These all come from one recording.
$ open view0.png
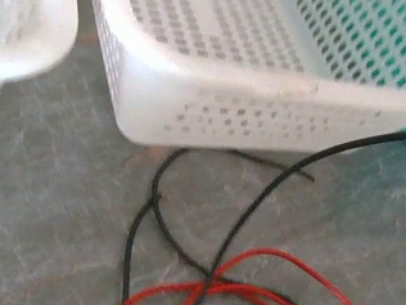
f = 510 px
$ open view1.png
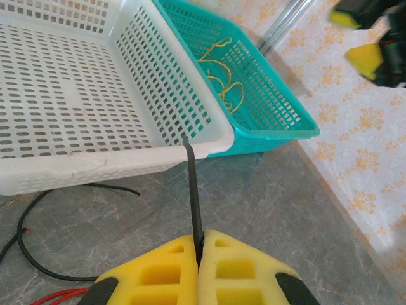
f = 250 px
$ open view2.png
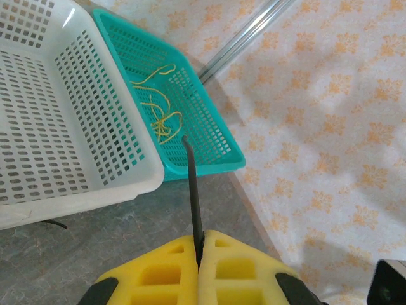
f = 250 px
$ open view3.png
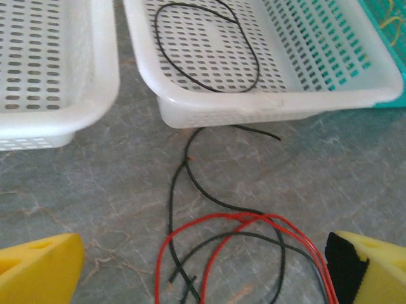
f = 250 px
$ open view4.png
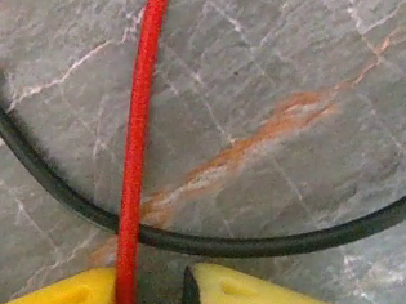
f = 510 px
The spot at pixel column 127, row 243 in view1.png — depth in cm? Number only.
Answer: 26.2
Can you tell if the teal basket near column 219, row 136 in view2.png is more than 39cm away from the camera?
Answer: Yes.
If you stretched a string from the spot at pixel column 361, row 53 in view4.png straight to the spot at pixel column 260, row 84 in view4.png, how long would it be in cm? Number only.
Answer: 1.8
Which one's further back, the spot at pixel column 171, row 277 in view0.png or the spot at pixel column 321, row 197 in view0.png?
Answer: spot at pixel column 321, row 197 in view0.png
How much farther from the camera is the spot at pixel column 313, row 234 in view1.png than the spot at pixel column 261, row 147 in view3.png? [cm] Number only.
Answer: 15.6
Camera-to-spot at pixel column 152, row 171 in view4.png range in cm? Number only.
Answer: 9.1
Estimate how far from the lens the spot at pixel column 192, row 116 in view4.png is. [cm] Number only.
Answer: 8.9
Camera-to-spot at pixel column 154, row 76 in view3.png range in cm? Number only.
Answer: 15.6
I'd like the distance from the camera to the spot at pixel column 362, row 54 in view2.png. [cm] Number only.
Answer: 55.8
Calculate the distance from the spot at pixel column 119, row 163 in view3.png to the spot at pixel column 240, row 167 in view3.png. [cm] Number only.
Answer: 12.7
